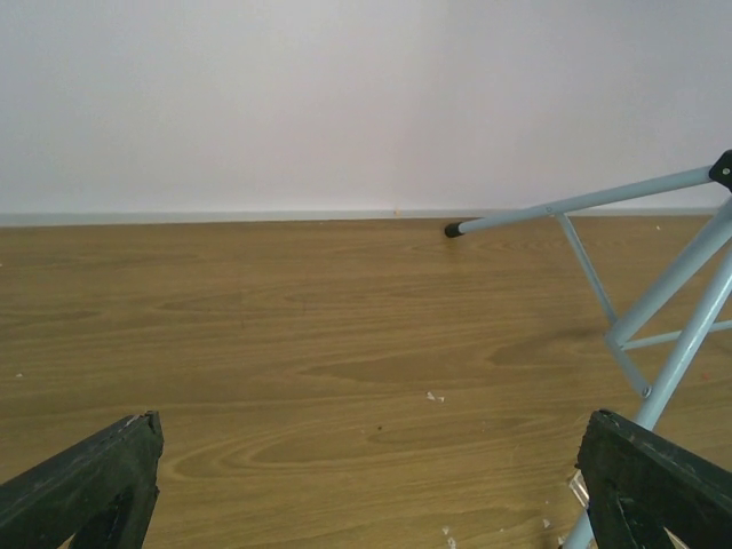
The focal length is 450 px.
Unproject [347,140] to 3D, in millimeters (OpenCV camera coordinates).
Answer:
(-20, -163, 526)

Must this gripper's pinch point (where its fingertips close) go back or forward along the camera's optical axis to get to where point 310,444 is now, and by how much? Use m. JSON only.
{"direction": "forward", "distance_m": 0.280}

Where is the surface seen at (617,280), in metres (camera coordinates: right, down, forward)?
(0.333, 0.002, 0.587)

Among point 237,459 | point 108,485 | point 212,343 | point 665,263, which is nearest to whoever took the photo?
point 108,485

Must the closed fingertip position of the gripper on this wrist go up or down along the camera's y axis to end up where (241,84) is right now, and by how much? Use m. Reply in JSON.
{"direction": "up", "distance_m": 0.231}

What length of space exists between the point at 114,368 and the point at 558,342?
44.9 cm

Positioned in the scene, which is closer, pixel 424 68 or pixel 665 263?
pixel 424 68

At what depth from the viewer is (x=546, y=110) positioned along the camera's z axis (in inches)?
21.86

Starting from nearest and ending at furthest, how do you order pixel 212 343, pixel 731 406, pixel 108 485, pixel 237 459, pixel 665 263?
pixel 108 485
pixel 237 459
pixel 212 343
pixel 731 406
pixel 665 263

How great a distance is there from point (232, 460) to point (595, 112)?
1.913 ft

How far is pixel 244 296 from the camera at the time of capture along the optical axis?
18.43 inches

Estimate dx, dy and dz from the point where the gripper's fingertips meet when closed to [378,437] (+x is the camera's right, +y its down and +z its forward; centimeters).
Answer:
(1.1, 10.3, 29.4)

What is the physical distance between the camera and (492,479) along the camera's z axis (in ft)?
1.25

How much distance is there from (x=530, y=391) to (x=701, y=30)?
0.47 metres

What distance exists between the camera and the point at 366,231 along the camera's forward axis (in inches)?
22.45

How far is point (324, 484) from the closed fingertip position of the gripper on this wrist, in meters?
0.29

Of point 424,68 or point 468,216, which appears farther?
point 468,216

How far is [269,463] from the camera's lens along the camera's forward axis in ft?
1.18

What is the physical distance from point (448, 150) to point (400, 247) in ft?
0.46

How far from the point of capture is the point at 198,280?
472 millimetres

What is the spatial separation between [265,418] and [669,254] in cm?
61.3

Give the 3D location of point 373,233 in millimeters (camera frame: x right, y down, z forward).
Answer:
(11, -57, 571)

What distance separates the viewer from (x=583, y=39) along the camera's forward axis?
49.7 centimetres

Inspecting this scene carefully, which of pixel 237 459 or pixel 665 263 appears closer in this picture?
pixel 237 459

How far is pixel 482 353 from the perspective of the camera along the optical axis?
469 mm

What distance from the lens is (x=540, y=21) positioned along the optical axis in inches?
18.55

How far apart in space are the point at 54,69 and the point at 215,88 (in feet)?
0.46
